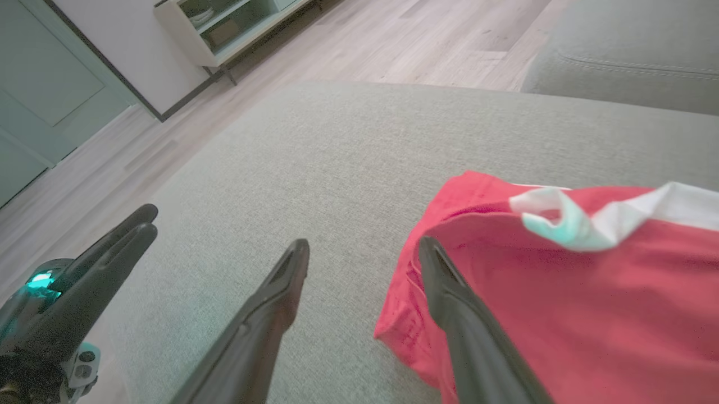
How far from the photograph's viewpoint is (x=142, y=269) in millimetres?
345

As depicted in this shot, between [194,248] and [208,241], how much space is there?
0.067 ft

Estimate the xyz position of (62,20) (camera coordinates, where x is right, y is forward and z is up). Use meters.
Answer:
(-1.586, 1.344, 1.091)

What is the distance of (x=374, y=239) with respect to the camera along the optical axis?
22.5 cm

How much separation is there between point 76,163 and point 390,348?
2868mm

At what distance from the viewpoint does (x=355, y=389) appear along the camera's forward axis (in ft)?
0.556

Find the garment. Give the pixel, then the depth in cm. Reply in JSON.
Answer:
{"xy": [561, 292], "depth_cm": 12.0}

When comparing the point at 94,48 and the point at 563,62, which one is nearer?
the point at 563,62

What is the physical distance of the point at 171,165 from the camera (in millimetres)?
1415

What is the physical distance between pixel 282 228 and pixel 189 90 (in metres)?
2.129

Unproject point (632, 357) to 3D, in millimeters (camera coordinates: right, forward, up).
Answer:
(102, 98, -50)

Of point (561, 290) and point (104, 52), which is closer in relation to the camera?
point (561, 290)

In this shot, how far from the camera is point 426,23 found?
132.6cm

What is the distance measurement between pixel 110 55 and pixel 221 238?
203.2cm

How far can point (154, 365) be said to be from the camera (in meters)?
0.255

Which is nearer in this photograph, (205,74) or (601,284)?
(601,284)

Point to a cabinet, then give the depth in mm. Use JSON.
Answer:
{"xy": [236, 23], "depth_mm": 1716}

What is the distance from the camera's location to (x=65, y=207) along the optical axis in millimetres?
1603

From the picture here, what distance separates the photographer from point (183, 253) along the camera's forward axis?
0.322 metres
